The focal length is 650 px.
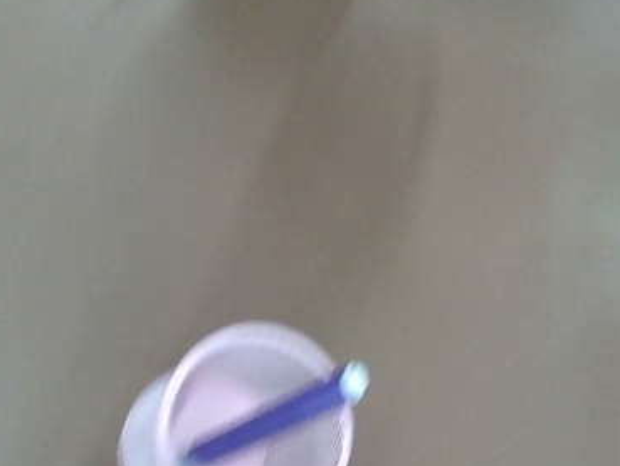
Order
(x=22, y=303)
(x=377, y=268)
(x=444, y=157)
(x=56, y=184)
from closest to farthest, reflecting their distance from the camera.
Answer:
(x=22, y=303) → (x=56, y=184) → (x=377, y=268) → (x=444, y=157)

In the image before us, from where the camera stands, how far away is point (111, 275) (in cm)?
38.4

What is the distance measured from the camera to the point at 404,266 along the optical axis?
1.586ft

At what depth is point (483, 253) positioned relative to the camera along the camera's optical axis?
52.7 cm

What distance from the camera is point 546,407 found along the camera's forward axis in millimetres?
496

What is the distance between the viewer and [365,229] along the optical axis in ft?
1.578

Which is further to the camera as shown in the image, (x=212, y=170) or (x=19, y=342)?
(x=212, y=170)

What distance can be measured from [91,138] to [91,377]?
0.146 m

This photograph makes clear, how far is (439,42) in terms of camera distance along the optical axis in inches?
23.56

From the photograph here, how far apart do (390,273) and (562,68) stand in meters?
0.349

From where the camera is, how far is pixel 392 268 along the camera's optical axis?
47.8 cm

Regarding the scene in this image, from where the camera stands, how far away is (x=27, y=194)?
38.2cm

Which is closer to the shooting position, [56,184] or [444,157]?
[56,184]

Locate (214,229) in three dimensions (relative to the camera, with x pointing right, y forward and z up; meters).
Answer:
(-0.060, 0.425, 0.001)

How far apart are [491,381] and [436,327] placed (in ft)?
0.203

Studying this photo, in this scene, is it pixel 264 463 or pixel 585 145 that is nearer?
pixel 264 463

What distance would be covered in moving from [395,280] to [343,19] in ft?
0.738

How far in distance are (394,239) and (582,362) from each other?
204 millimetres

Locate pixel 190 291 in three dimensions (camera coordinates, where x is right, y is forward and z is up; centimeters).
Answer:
(-7.2, 40.1, -3.6)

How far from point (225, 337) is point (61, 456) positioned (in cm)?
11.5

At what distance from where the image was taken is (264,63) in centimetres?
49.6

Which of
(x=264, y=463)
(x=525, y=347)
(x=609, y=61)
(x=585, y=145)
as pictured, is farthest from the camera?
(x=609, y=61)

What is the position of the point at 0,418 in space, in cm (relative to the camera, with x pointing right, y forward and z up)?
(-15.5, 33.2, -9.3)
